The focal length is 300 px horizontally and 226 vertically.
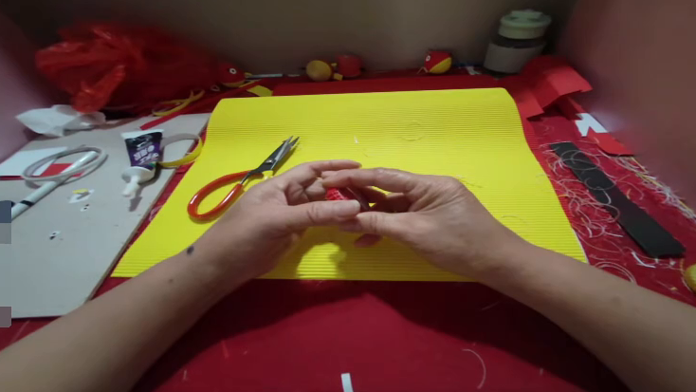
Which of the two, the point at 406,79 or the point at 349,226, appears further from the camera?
the point at 406,79

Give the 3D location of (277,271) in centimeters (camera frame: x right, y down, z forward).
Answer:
(-5.5, 7.9, 24.7)

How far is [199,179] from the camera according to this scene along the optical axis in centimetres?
35.4

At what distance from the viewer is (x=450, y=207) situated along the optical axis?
16.8cm

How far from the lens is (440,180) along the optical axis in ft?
0.579

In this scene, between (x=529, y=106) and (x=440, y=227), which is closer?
(x=440, y=227)

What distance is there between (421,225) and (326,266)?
0.369 ft

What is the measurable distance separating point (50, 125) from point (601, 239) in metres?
0.683

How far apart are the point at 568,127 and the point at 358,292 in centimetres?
35.0

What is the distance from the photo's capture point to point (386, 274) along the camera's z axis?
0.227 meters

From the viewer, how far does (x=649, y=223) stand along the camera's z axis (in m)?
0.239

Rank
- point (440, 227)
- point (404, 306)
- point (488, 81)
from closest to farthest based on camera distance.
1. point (440, 227)
2. point (404, 306)
3. point (488, 81)

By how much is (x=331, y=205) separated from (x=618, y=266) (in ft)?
0.755

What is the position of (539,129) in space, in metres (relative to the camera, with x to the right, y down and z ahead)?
(0.235, -0.108, 0.349)

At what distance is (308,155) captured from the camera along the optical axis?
1.188 ft

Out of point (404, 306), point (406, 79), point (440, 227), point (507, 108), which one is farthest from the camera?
point (406, 79)

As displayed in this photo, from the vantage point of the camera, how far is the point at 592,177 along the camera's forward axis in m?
0.284

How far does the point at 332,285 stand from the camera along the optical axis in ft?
0.798

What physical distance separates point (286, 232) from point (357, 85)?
407 millimetres

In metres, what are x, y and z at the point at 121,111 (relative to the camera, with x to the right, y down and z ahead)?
(-0.370, -0.185, 0.517)

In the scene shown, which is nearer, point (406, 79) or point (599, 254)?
point (599, 254)

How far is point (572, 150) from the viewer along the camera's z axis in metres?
0.313

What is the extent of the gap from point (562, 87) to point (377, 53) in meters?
0.302
